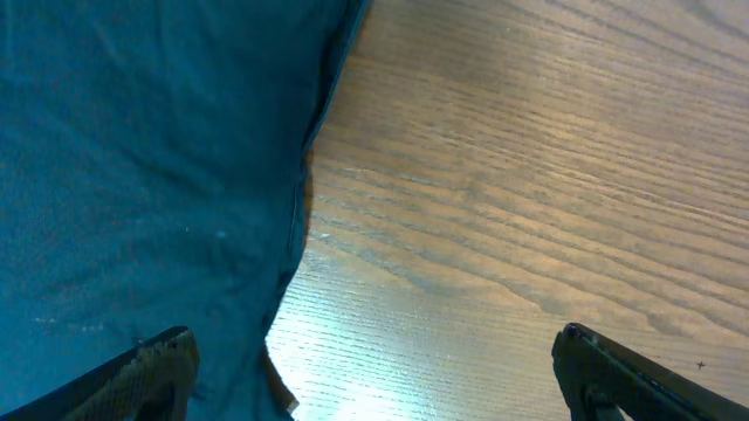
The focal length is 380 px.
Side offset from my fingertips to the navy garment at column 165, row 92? 97 mm to the left
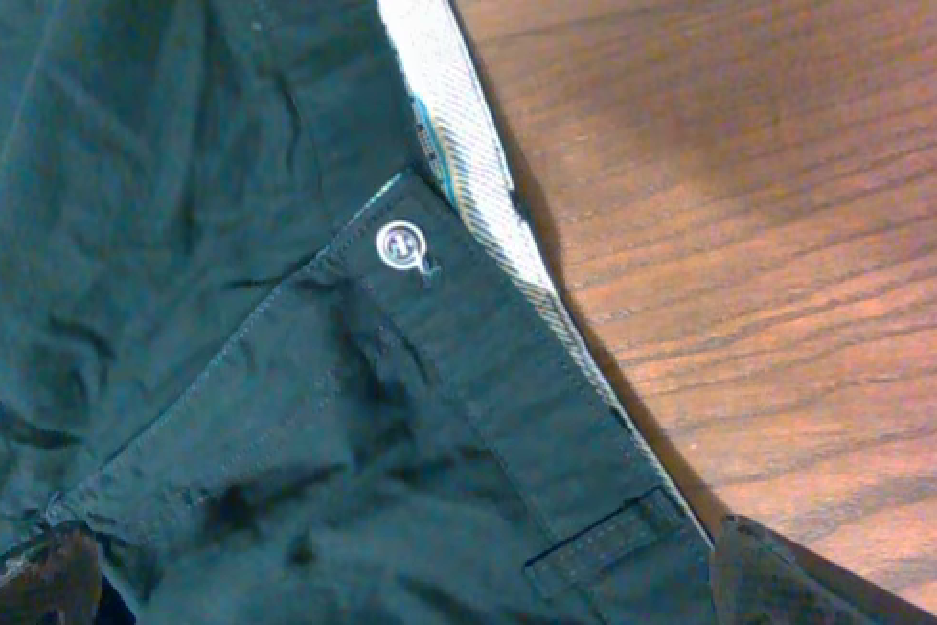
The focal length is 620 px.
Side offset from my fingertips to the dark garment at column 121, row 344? 117 mm to the left
